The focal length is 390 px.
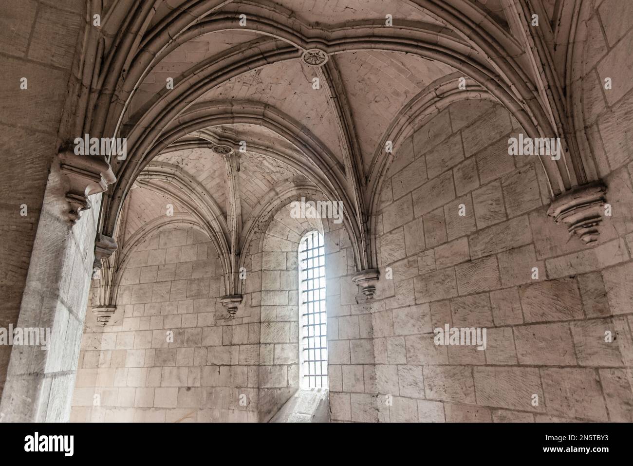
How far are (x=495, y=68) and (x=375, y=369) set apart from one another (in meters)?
4.80

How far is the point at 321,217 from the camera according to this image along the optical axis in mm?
8477

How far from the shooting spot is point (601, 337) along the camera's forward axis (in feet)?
11.8

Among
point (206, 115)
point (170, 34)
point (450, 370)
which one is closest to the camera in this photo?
point (170, 34)

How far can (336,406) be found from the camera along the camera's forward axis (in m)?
7.12

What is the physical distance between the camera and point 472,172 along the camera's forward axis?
17.2 feet

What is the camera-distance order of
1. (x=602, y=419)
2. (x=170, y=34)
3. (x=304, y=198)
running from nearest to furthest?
1. (x=602, y=419)
2. (x=170, y=34)
3. (x=304, y=198)

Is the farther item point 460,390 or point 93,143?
point 460,390

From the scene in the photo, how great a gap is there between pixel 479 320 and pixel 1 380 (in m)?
4.62

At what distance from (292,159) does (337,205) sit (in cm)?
142

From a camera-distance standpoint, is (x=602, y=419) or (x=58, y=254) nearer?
(x=58, y=254)

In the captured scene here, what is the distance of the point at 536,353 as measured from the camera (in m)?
4.14

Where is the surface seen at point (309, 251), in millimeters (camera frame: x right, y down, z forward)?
(-162, 469, 9727)

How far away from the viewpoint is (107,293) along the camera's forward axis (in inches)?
430

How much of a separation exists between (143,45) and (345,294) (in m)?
5.23

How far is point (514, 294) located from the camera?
448cm

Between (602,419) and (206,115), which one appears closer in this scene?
(602,419)

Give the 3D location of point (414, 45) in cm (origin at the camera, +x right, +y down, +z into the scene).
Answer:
(129, -247, 518)

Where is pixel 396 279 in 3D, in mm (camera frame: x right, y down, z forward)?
(1306, 754, 6422)

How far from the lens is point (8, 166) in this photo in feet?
8.36

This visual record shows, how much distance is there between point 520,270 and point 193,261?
332 inches

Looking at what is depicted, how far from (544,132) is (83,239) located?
15.8ft

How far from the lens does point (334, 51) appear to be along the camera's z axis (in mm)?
5469
